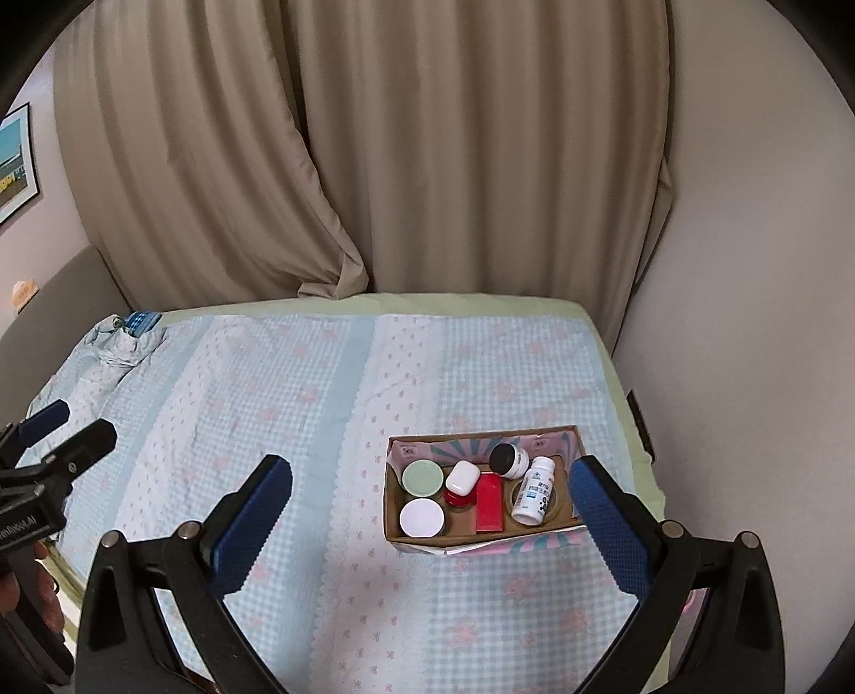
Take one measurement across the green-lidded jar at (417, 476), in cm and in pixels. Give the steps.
True size ≈ 6.7 cm
Endpoints: (404, 470), (441, 487)
Size in pixels = sqrt((441 - 404)^2 + (487 - 470)^2) = 41 px
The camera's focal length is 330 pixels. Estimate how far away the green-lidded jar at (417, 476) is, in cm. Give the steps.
Distance from the camera = focal length * true size / size in pixels = 330 * 6.7 / 41 = 53.9 cm
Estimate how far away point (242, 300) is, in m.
1.000
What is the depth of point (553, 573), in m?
0.413
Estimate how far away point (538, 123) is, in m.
0.589
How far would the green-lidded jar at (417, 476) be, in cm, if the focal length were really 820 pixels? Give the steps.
Distance from the camera = focal length * true size / size in pixels = 820 * 6.7 / 41 = 134.0 cm
